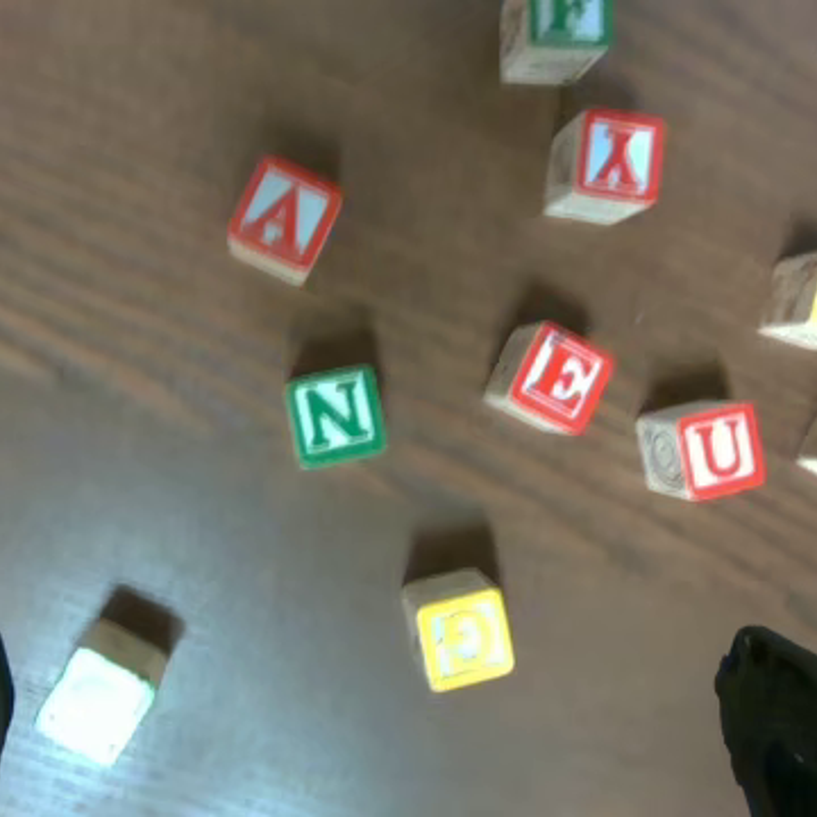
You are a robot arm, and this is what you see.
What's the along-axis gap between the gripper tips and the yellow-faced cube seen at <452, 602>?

~12.8 centimetres.

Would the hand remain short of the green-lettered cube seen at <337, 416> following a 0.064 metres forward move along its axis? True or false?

True.

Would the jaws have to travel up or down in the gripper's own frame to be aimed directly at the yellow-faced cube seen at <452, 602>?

Down.

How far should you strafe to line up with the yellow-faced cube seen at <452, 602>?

3.2 centimetres to the right.

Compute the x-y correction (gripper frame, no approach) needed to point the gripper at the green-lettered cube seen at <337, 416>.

0.7 centimetres to the left / 3.9 centimetres down.

